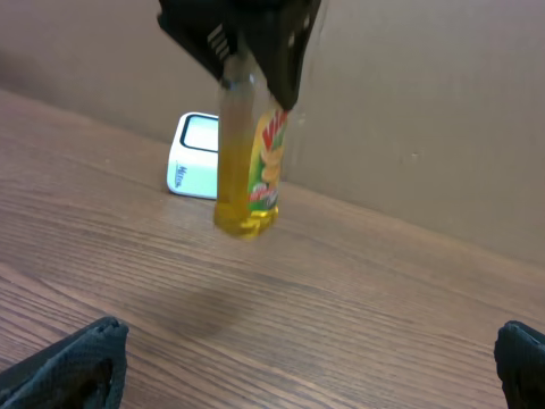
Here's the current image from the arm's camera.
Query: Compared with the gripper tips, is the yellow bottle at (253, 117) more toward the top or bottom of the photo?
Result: top
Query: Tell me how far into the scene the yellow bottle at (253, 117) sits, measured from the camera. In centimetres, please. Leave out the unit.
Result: 24.1
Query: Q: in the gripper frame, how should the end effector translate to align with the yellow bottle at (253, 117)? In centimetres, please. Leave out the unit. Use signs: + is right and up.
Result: (-4.5, 2.2)
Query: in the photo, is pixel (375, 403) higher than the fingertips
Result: no
